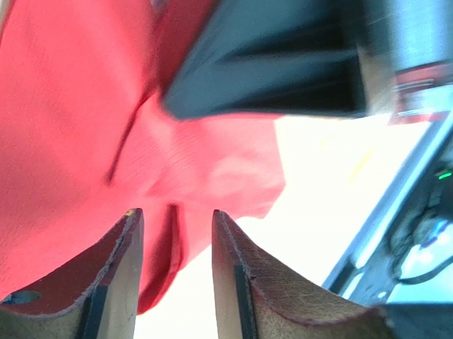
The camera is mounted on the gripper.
The gripper needs to line up with the red napkin at 82,155; what side-to-side move does that take? Round it.
0.04 metres to the left
